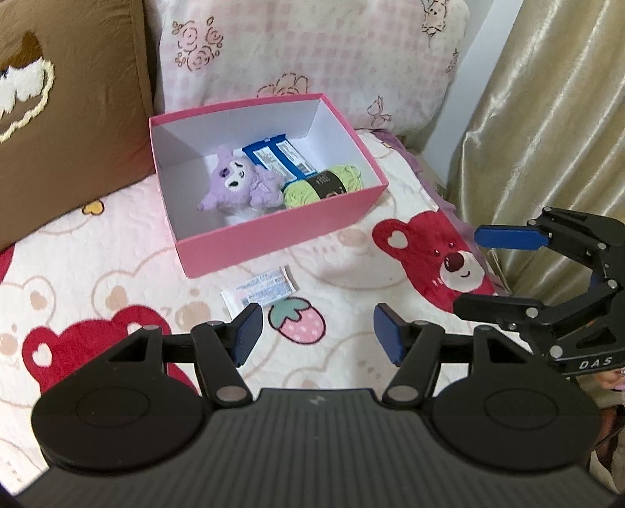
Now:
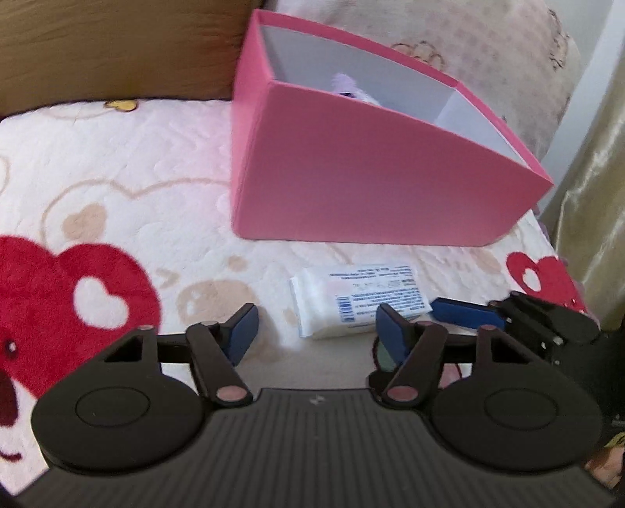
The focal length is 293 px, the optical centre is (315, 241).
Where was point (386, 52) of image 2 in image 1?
[252, 102]
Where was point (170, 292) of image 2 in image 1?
[170, 317]
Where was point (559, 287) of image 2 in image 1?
[432, 237]
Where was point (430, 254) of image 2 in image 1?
[302, 249]
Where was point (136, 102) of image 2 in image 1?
[101, 203]
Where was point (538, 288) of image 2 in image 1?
[404, 245]
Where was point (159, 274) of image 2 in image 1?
[162, 310]
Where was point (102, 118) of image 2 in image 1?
[88, 225]
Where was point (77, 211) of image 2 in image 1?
[109, 293]
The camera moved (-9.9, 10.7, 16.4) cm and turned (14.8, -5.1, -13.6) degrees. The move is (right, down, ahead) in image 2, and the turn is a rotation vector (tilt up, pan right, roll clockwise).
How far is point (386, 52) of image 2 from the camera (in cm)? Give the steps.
Same point in image 1: (252, 102)
Lens distortion: too large to triangulate
Depth ≈ 28.1 cm
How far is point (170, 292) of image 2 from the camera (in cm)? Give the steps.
Same point in image 1: (170, 317)
Lens distortion: too large to triangulate
Depth ≈ 15.1 cm
